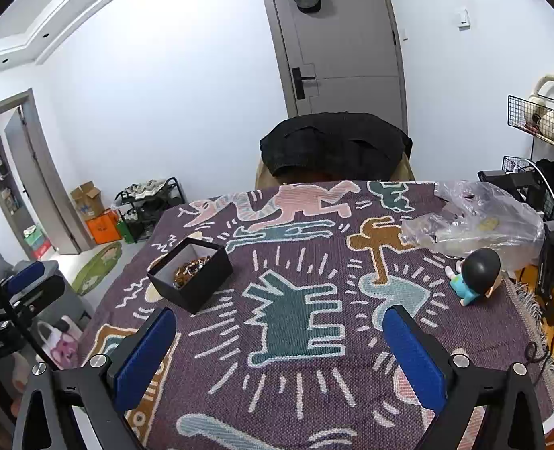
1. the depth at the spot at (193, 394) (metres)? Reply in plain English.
The spot at (193, 394) has a depth from the camera of 0.249 m.
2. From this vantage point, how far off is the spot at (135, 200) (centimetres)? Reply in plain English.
The spot at (135, 200) appears at a camera distance of 184.8 cm.
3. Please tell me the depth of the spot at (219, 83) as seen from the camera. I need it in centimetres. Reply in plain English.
The depth of the spot at (219, 83) is 154.6 cm.
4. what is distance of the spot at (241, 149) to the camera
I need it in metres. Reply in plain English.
The z-distance from the camera to the spot at (241, 149) is 1.822 m.
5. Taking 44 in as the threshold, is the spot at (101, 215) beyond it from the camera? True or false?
True.
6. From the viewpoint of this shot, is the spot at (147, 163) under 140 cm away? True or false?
False.
